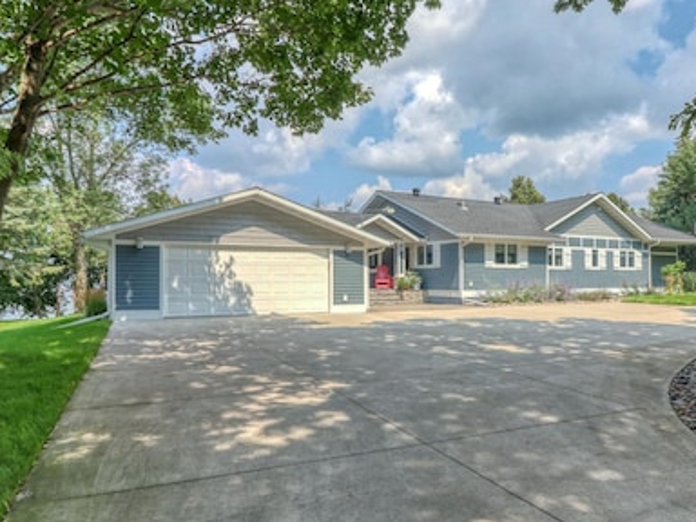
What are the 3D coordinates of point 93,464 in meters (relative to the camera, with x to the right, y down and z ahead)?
(-1.70, 1.39, 4.04)

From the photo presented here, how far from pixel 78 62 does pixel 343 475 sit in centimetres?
959

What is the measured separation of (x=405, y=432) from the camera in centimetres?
441

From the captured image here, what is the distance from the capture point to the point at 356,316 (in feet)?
52.2

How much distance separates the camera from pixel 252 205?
1675cm

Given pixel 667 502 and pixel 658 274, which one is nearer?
pixel 667 502

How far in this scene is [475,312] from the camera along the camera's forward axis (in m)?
16.1

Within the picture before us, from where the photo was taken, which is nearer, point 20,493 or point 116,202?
point 20,493

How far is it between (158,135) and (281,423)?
873 cm

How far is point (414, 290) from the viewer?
22.9 m

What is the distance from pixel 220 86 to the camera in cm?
1042

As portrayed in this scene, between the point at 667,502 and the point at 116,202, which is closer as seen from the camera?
the point at 667,502

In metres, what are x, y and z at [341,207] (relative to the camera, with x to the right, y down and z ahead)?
(-0.34, -4.72, 50.67)

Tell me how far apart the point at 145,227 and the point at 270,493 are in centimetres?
1337

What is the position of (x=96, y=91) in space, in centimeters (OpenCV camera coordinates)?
(-388, -265, 948)

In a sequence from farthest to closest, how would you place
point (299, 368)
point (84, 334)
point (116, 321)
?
1. point (116, 321)
2. point (84, 334)
3. point (299, 368)

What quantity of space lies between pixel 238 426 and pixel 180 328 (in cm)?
858

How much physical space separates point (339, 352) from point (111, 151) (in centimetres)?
2294

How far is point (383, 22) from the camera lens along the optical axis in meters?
6.91

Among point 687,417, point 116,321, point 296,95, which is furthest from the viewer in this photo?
point 116,321

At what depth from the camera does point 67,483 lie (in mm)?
3749

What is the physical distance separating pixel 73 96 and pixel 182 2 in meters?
3.87

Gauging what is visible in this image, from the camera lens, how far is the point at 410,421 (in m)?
4.71
